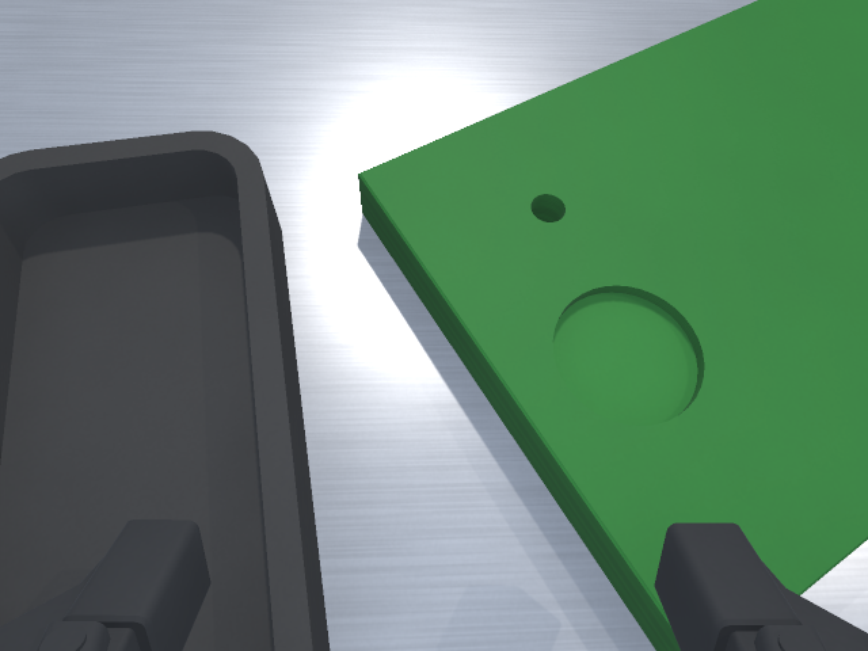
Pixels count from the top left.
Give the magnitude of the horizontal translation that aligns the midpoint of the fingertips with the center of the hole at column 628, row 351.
0.06 m
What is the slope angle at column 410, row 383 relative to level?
0°
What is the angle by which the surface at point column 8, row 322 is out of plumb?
1°
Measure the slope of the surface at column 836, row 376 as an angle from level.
0°
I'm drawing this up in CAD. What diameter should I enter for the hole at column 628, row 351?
0.03 m
